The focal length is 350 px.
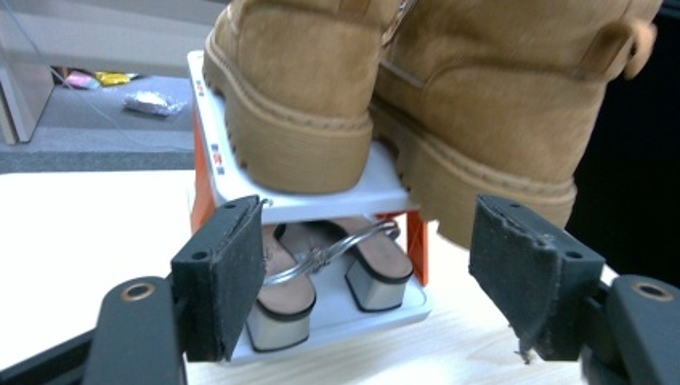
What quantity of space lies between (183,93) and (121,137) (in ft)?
1.920

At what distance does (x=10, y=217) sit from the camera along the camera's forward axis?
0.346 m

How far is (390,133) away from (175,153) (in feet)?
4.955

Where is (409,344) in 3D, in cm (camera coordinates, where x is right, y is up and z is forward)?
(7.1, -15.4, 35.2)

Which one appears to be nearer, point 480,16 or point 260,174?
point 480,16

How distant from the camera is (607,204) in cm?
106.0

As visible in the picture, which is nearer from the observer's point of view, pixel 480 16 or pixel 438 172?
pixel 480 16

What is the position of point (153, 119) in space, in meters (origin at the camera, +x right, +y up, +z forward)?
(-0.932, 0.368, 1.732)

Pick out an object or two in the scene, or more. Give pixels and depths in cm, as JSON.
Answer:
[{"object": "heeled sandals", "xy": [379, 259], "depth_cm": 34.2}]

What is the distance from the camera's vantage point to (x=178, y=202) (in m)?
0.421

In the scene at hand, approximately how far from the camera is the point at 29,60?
122.9 cm

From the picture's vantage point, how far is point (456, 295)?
0.426 m

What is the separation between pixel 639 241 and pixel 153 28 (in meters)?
1.764

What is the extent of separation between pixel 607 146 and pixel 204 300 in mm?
1332

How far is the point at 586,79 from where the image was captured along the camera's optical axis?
0.517 feet

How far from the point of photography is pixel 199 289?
0.069m

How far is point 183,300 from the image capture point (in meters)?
0.069

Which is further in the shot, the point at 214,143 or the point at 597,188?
the point at 597,188
